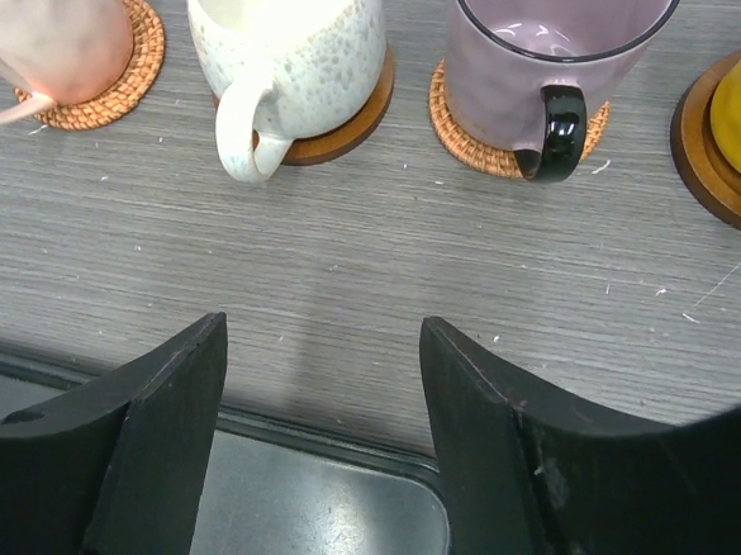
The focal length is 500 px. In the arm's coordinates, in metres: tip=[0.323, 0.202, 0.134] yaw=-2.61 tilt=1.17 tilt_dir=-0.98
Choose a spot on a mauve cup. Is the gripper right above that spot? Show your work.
Mauve cup: at (547, 32)
Where the gripper would land: (355, 365)
Gap right in the image ~ 0.113 m
Gap up in the image ~ 0.178 m
Image right, in the arm's axes = (cos(yaw), sin(yaw)) = (cos(-2.61), sin(-2.61)) = (-0.862, -0.507)
Image up, in the arm's axes = (-sin(yaw), cos(yaw)) = (0.507, -0.862)
Move = gap right * image right + gap up * image up = 0.113 * (-0.862, -0.507) + 0.178 * (0.507, -0.862) = (-0.007, -0.211) m
New position = tip + move = (0.323, 0.202) + (-0.007, -0.211) = (0.316, -0.009) m
Length of the move = sqrt((-0.007)**2 + (-0.211)**2) = 0.211 m
Lined up (within 0.02 m)? 0.211 >= 0.02, so no
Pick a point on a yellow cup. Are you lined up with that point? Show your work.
Yellow cup: at (725, 109)
Where the gripper would land: (355, 365)
Gap right in the image ~ 0.186 m
Gap up in the image ~ 0.117 m
Image right, in the arm's axes = (cos(yaw), sin(yaw)) = (cos(-2.61), sin(-2.61)) = (-0.862, -0.507)
Image up, in the arm's axes = (-sin(yaw), cos(yaw)) = (0.507, -0.862)
Move = gap right * image right + gap up * image up = 0.186 * (-0.862, -0.507) + 0.117 * (0.507, -0.862) = (-0.101, -0.195) m
New position = tip + move = (0.323, 0.202) + (-0.101, -0.195) = (0.222, 0.007) m
Length of the move = sqrt((-0.101)**2 + (-0.195)**2) = 0.220 m
Lined up (within 0.02 m)? 0.220 >= 0.02, so no
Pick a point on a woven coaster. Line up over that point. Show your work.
Woven coaster: at (492, 160)
Where the gripper would land: (355, 365)
Gap right in the image ~ 0.078 m
Gap up in the image ~ 0.109 m
Image right, in the arm's axes = (cos(yaw), sin(yaw)) = (cos(-2.61), sin(-2.61)) = (-0.862, -0.507)
Image up, in the arm's axes = (-sin(yaw), cos(yaw)) = (0.507, -0.862)
Move = gap right * image right + gap up * image up = 0.078 * (-0.862, -0.507) + 0.109 * (0.507, -0.862) = (-0.012, -0.134) m
New position = tip + move = (0.323, 0.202) + (-0.012, -0.134) = (0.311, 0.068) m
Length of the move = sqrt((-0.012)**2 + (-0.134)**2) = 0.135 m
Lined up already (within 0.02 m)? 0.135 >= 0.02, so no
